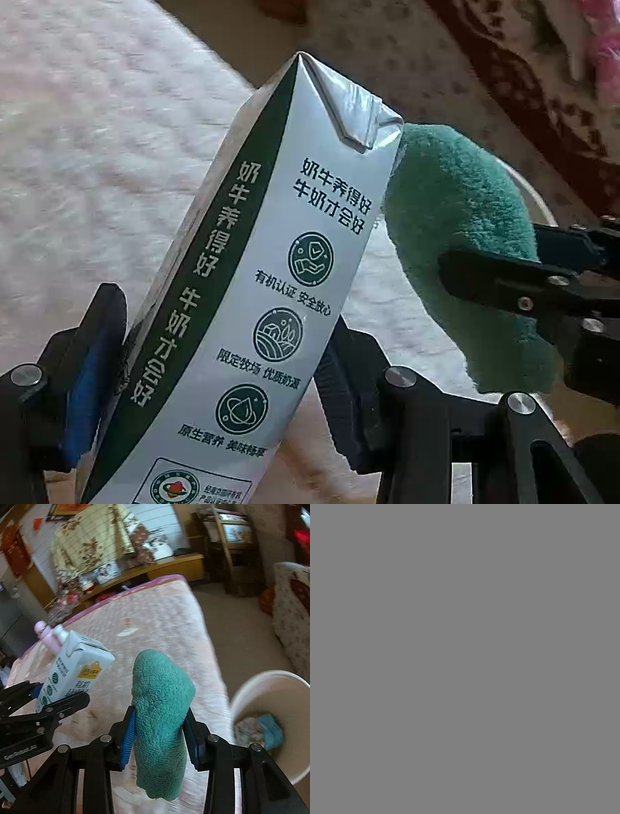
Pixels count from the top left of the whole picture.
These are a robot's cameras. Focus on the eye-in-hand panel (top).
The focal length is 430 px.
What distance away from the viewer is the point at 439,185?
0.497 feet

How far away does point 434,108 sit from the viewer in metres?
0.792

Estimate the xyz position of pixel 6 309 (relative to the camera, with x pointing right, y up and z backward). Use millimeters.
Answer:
(-170, -39, -199)

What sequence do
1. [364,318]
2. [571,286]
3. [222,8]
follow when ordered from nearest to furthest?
[571,286] → [364,318] → [222,8]

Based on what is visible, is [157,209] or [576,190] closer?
[157,209]

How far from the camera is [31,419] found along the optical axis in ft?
0.199

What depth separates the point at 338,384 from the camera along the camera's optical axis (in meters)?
0.087

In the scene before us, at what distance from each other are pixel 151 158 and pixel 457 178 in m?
0.207

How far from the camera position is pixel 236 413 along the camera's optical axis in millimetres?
84

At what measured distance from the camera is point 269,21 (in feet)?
3.733

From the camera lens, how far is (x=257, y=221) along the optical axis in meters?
0.085

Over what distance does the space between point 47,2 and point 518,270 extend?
0.501m

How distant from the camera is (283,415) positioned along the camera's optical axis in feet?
0.293

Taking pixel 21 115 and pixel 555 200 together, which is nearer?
pixel 21 115

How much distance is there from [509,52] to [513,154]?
6.85 inches

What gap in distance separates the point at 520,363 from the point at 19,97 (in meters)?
0.383

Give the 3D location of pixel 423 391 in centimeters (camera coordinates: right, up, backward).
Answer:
(2.4, -2.8, -8.0)
